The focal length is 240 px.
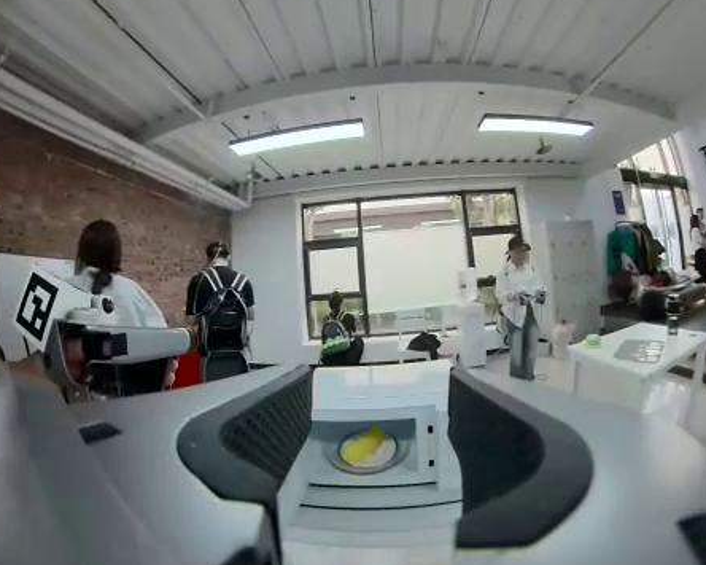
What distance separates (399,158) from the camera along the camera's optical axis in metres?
2.893

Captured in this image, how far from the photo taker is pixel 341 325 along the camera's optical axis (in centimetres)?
297.7

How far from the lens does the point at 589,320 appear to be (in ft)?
8.094

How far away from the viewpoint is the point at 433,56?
47.81 inches

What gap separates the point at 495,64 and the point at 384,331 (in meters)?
3.510

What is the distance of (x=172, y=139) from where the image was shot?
2.015m

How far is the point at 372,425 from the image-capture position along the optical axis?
698 millimetres

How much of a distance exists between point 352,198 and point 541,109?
2772 mm

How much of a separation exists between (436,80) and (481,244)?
2.669 m

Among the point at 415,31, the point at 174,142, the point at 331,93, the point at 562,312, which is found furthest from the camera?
the point at 562,312

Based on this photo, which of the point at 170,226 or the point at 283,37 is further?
the point at 170,226

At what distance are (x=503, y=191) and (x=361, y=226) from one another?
2398mm

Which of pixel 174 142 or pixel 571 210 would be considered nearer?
pixel 174 142

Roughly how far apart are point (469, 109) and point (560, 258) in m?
2.295

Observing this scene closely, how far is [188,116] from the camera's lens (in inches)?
64.11

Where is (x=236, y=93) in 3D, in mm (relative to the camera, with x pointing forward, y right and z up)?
(1549, -1014, 1506)

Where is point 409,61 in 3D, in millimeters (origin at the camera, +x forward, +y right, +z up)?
(1289, 370, 1600)

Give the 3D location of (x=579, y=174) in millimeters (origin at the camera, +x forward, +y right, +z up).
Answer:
(2626, 3629, 1664)

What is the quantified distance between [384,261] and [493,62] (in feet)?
9.328

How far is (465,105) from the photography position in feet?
5.737

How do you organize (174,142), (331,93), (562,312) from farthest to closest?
(562,312) → (174,142) → (331,93)

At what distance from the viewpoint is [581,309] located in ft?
8.154
